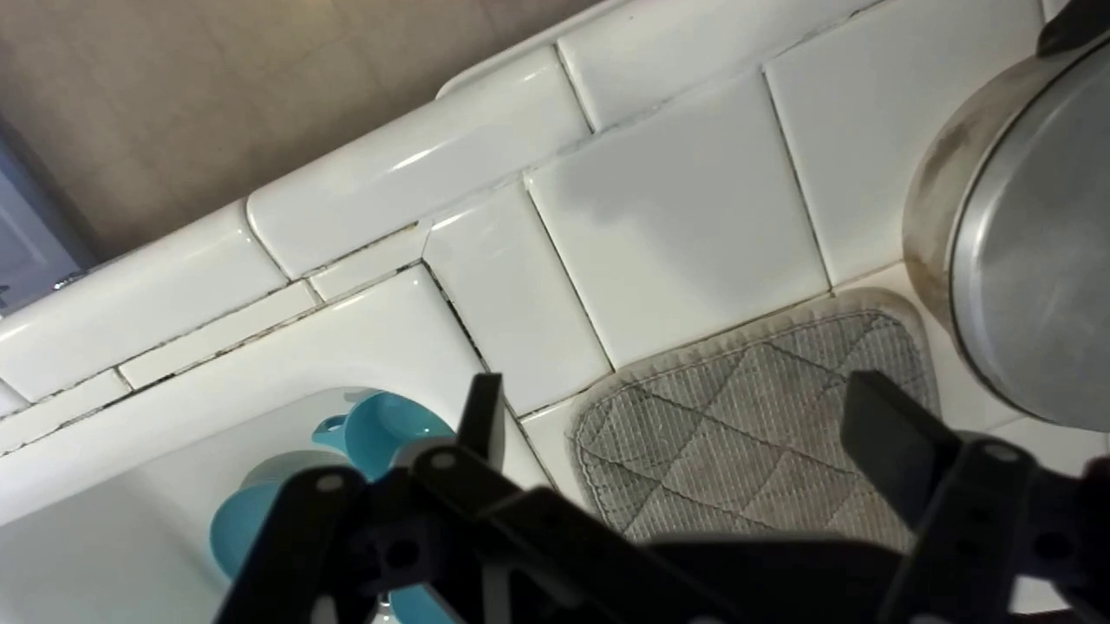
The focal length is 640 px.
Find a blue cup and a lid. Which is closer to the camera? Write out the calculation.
Blue cup: pixel (387, 421), depth ≈ 52.6 cm
Lid: pixel (1030, 245), depth ≈ 22.8 cm
Depths: 22.8 < 52.6
Closer: lid
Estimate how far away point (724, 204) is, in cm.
28.5
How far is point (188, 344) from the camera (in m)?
0.305
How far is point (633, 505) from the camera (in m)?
0.335
